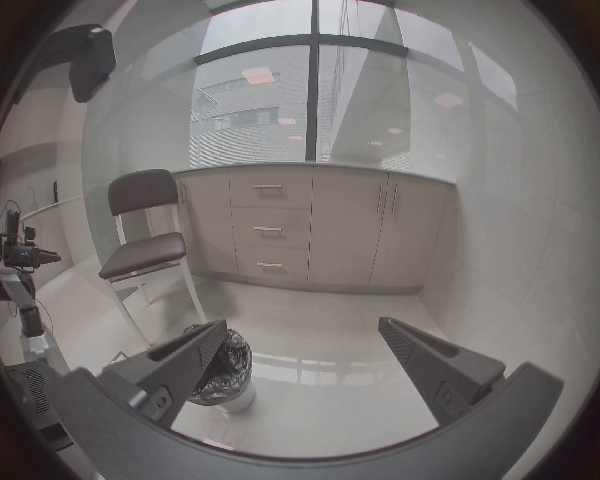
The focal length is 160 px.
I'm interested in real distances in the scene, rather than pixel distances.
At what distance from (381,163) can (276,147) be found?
0.855 metres

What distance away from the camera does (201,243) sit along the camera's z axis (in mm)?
975

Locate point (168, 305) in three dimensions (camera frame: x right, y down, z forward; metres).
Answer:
(-0.834, 0.417, 0.807)

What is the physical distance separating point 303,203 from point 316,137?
635 millimetres

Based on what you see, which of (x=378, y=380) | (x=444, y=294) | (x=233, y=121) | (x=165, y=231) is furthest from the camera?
(x=233, y=121)

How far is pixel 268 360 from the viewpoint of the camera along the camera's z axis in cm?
59.6

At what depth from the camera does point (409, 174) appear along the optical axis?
69.6cm

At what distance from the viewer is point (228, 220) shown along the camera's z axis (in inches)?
35.19

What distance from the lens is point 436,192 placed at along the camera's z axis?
69.6cm

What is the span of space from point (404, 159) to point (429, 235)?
68.6 centimetres

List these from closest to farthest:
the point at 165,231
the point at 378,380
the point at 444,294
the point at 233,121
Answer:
the point at 378,380, the point at 444,294, the point at 165,231, the point at 233,121

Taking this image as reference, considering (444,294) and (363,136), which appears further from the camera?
(363,136)

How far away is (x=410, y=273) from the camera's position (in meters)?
0.880

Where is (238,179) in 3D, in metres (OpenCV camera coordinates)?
(-0.324, -0.321, 0.802)

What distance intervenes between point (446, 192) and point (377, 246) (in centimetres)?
51.2

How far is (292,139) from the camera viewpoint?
3.931 feet

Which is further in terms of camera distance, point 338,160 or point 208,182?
point 338,160

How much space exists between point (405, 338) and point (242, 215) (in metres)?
0.909

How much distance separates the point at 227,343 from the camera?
1.379ft

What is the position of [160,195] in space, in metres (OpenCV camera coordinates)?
(-0.752, -0.238, 0.689)

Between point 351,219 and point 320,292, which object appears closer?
point 351,219

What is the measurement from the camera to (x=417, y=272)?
0.872 m

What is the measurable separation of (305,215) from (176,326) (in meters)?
0.934
